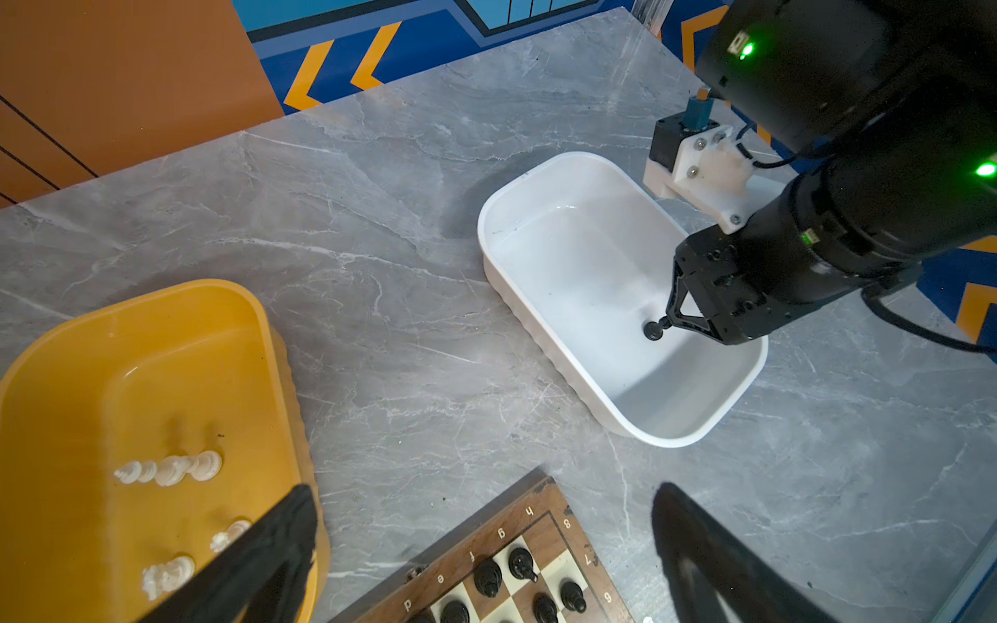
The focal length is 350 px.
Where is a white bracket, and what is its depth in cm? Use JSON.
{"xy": [714, 180], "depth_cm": 23.1}
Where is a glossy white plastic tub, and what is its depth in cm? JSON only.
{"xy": [579, 241], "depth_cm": 37.9}
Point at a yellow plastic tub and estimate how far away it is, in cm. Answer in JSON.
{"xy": [161, 377], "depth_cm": 29.2}
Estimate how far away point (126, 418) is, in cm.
27.9
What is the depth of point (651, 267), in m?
0.36
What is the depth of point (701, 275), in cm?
20.7
